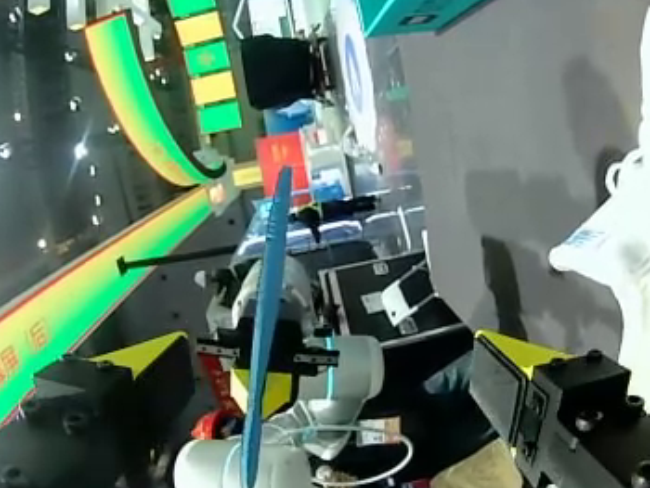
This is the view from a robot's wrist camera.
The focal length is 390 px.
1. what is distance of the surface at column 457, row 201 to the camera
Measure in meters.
0.76 m
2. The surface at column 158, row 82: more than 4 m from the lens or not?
yes
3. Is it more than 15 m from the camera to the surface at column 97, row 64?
no
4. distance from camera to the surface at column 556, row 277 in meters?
0.45 m
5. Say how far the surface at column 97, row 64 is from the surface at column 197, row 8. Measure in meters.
2.37 m
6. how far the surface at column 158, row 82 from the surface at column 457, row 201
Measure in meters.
8.10 m
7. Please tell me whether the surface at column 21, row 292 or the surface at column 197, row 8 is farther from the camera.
the surface at column 197, row 8
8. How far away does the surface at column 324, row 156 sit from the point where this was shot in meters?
6.82 m
